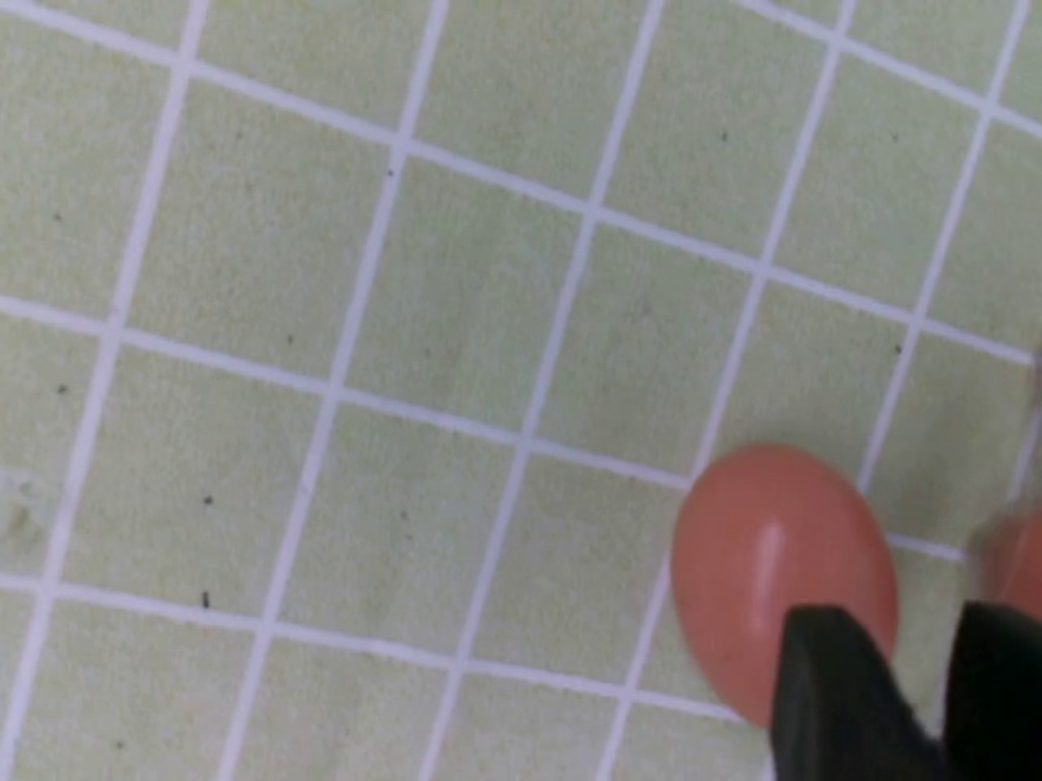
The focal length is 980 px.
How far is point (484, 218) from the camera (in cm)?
19.4
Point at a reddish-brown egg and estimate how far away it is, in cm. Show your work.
Pixel: (775, 536)
Edges: (680, 625), (875, 520)
Apparent size = sqrt((875 - 680)^2 + (625 - 520)^2) = 221 px
Actual size ≈ 4.5 cm
Depth = focal length * actual size / apparent size = 980 * 4.5 / 221 = 20.0 cm
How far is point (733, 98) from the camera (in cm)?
20.3
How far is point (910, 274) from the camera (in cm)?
22.2
